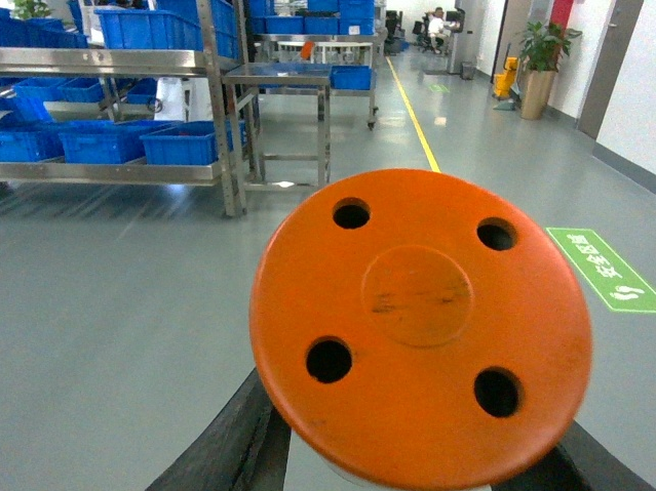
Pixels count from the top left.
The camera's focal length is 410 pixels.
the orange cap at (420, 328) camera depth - 7.9 centimetres
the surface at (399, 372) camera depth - 7.8 centimetres
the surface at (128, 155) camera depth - 232.0 centimetres
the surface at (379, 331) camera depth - 8.1 centimetres
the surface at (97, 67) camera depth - 195.4 centimetres
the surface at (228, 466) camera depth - 6.8 centimetres
